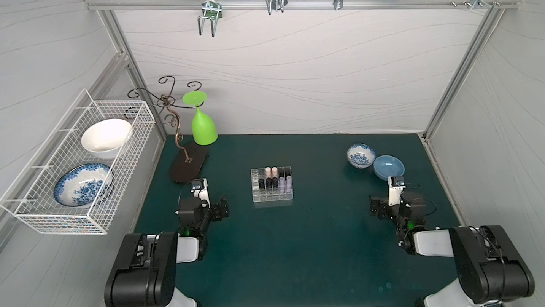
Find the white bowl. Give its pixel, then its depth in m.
(106, 143), 0.719 m
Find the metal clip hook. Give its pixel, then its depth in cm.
(337, 2), 79.9 cm
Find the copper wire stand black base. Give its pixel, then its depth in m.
(184, 168), 1.104 m
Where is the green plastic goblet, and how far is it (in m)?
(204, 133), 0.941 m
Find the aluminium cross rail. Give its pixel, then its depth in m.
(295, 1), 0.807 m
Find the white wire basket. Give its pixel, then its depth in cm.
(78, 177), 65.4 cm
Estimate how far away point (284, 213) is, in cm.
100.3
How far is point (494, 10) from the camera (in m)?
0.859
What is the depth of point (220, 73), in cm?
104.7
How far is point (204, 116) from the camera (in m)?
0.922
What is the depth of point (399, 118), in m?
1.217
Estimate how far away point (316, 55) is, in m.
1.002
